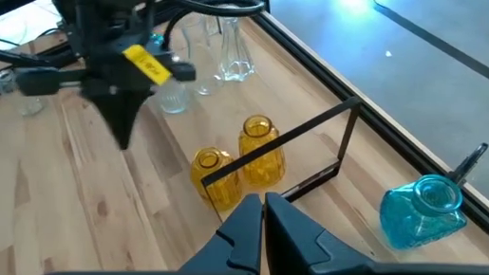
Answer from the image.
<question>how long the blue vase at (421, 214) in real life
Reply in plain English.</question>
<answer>From one end to the other, the blue vase at (421, 214) is roughly 4.1 inches.</answer>
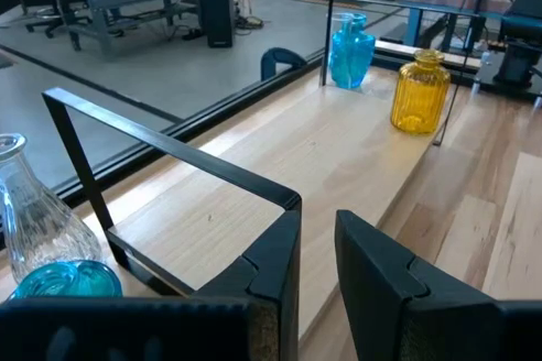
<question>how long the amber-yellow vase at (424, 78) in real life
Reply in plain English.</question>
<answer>From one end to the other, the amber-yellow vase at (424, 78) is roughly 4.1 inches.</answer>
